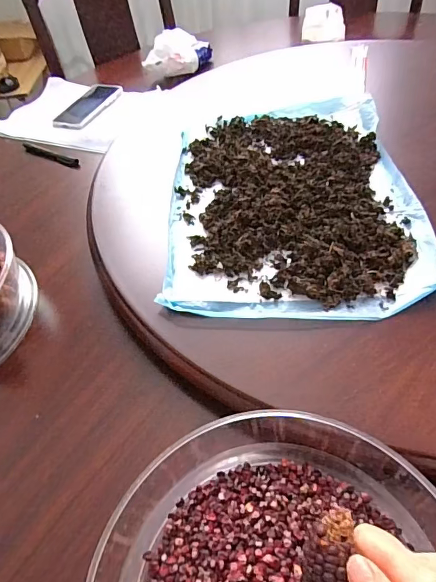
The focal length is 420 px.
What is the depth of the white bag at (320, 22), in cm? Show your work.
Edge pixels: (302, 26), (345, 26)
Real size across the line of sight ≈ 9.7 cm
Size in pixels = 345 - 302 = 43 px
Depth = focal length * real size / size in pixels = 420 * 9.7 / 43 = 94.7 cm
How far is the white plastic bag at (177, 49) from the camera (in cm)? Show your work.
Edge pixels: (156, 36), (210, 62)
Real size across the line of sight ≈ 13.0 cm
Size in pixels = sqrt((210 - 156)^2 + (62 - 36)^2) = 60 px
Depth = focal length * real size / size in pixels = 420 * 13.0 / 60 = 91.0 cm
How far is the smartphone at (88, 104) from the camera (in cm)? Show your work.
Edge pixels: (62, 128), (114, 85)
Real size across the line of sight ≈ 13.7 cm
Size in pixels = sqrt((114 - 62)^2 + (128 - 85)^2) = 67 px
Depth = focal length * real size / size in pixels = 420 * 13.7 / 67 = 85.9 cm
